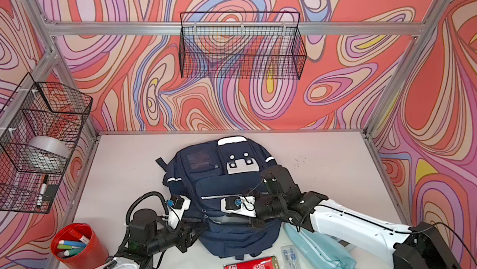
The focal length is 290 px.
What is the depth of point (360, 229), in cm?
52.8
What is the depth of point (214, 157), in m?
1.041
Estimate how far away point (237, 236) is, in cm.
84.9
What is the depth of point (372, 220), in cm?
53.1
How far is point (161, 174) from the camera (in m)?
1.099
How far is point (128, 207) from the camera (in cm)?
65.2
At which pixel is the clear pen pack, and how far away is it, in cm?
(290, 256), 88.5 cm
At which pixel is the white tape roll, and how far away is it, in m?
(61, 146), 0.758 m
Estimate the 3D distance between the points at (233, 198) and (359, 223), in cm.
27.4
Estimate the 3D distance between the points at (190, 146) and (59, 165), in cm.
47.2
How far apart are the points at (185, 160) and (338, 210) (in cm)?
57.8
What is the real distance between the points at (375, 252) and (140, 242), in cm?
49.4
